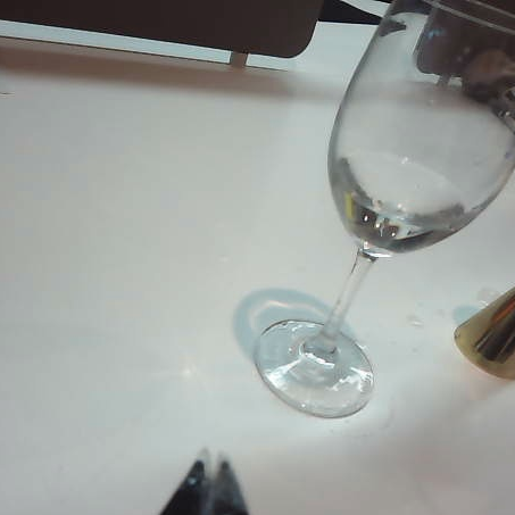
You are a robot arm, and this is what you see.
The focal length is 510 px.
remaining end effector advance to the jigger at pixel (497, 338)? (Unit: mm) Reply in plain English.
Answer: 218 mm from the fingertips.
Which way must you shift to be aligned with the jigger at pixel (497, 338): left or right? Reply in plain English.
Answer: Right!
